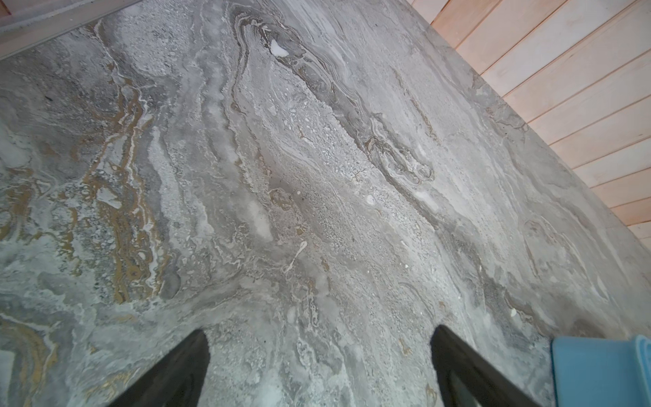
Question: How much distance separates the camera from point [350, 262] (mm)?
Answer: 204 mm.

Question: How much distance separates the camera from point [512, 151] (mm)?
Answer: 391 mm.

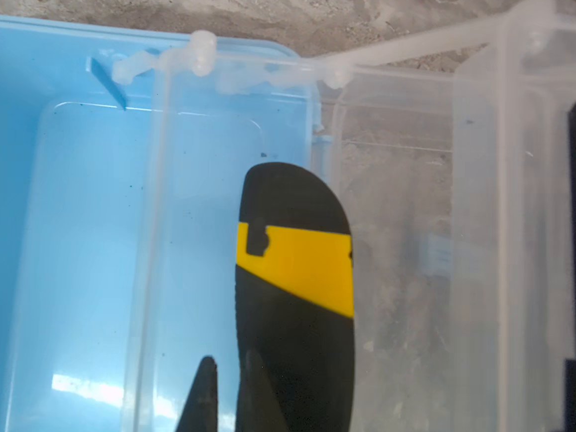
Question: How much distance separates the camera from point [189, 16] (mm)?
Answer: 194 mm.

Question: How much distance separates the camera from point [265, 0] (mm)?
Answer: 204 mm.

